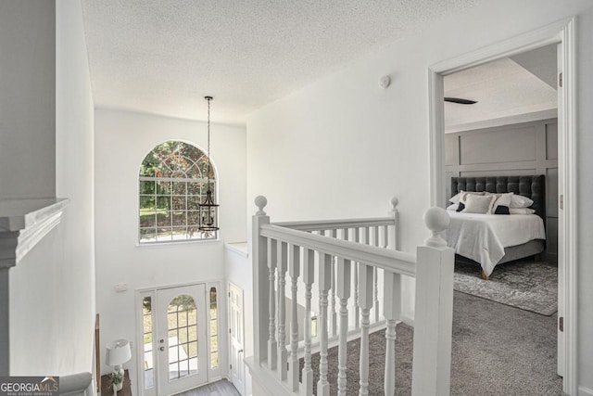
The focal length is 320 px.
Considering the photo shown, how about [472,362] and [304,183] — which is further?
[304,183]

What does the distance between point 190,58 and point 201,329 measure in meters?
4.84

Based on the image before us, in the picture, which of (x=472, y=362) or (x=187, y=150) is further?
(x=187, y=150)

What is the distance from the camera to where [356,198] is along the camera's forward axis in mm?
3199

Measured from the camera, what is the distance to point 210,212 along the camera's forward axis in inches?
241

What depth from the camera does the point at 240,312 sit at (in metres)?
5.70

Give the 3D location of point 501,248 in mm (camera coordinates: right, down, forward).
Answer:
(2352, 573, 3705)

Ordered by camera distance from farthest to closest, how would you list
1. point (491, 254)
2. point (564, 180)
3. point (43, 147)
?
point (491, 254)
point (564, 180)
point (43, 147)

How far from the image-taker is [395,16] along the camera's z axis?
2355 millimetres

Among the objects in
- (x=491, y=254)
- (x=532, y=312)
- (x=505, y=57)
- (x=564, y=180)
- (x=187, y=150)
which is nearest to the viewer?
(x=564, y=180)

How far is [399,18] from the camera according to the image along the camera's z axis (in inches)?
93.7

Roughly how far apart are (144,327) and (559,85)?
6105mm

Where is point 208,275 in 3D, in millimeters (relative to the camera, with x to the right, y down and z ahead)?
(-1640, 1442, 5992)

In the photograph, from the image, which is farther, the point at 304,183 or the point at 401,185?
the point at 304,183

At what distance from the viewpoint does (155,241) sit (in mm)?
5574

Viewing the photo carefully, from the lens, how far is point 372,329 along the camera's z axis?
2318 millimetres

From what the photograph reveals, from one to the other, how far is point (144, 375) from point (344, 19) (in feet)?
19.6

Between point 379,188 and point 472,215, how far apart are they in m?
2.41

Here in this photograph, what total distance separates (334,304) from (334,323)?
18.0 inches

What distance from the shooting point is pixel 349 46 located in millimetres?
2852

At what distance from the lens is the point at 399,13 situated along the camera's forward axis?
232 cm

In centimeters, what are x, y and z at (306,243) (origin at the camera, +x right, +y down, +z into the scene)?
(5, 21, 151)

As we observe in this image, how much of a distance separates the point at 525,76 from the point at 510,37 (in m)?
2.10
